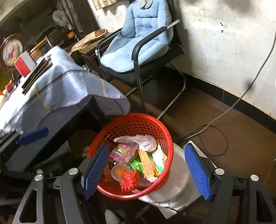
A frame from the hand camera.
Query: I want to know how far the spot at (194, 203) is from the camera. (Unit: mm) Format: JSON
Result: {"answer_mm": 494}
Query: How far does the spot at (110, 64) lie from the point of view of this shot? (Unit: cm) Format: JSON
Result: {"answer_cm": 81.5}
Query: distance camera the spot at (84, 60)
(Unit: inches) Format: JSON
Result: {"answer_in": 58.3}
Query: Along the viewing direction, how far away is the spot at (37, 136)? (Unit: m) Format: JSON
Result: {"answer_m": 0.161}
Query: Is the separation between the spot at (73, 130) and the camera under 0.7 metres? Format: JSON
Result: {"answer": true}
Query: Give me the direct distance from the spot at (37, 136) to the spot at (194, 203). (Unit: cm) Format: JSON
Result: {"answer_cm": 69.6}
